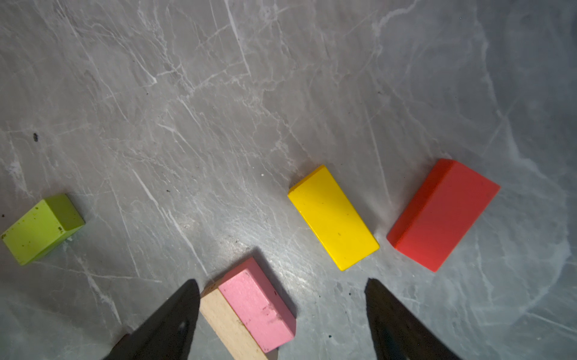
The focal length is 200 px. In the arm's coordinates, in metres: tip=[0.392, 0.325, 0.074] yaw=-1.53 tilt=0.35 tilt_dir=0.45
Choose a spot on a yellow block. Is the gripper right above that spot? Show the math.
Yellow block: at (317, 196)
Spot straight below the gripper: (291, 235)
Error right in the picture ≈ 0.017 m
Error up in the picture ≈ 0.032 m
Picture right, in the arm's axes = (cos(yaw), sin(yaw)) = (cos(-1.53), sin(-1.53)) = (0.041, -0.999)
Picture up, in the arm's axes = (-sin(yaw), cos(yaw)) = (0.999, 0.041)
Move = error right × picture right + error up × picture up = 0.017 × (0.041, -0.999) + 0.032 × (0.999, 0.041) = (0.033, -0.016) m
New position = tip + move = (0.392, 0.325) + (0.033, -0.016) = (0.425, 0.309) m
Length of the move = √(0.033² + (-0.016)²) = 0.037 m
Lined up (within 0.02 m)? 0.037 ≥ 0.02, so no
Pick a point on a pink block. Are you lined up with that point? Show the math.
Pink block: at (249, 293)
Spot straight below the gripper: (291, 235)
Error right in the picture ≈ -0.030 m
Error up in the picture ≈ -0.037 m
Picture right, in the arm's axes = (cos(yaw), sin(yaw)) = (cos(-1.53), sin(-1.53)) = (0.041, -0.999)
Picture up, in the arm's axes = (-sin(yaw), cos(yaw)) = (0.999, 0.041)
Move = error right × picture right + error up × picture up = -0.030 × (0.041, -0.999) + (-0.037) × (0.999, 0.041) = (-0.038, 0.028) m
New position = tip + move = (0.392, 0.325) + (-0.038, 0.028) = (0.354, 0.353) m
Length of the move = √((-0.038)² + 0.028²) = 0.047 m
Lined up (within 0.02 m)? 0.047 ≥ 0.02, so no
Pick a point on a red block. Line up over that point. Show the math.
Red block: at (451, 199)
Spot straight below the gripper: (291, 235)
Error right in the picture ≈ 0.095 m
Error up in the picture ≈ 0.033 m
Picture right, in the arm's axes = (cos(yaw), sin(yaw)) = (cos(-1.53), sin(-1.53)) = (0.041, -0.999)
Picture up, in the arm's axes = (-sin(yaw), cos(yaw)) = (0.999, 0.041)
Move = error right × picture right + error up × picture up = 0.095 × (0.041, -0.999) + 0.033 × (0.999, 0.041) = (0.037, -0.094) m
New position = tip + move = (0.392, 0.325) + (0.037, -0.094) = (0.429, 0.231) m
Length of the move = √(0.037² + (-0.094)²) = 0.101 m
Lined up before the move (within 0.02 m)? 0.101 ≥ 0.02, so no
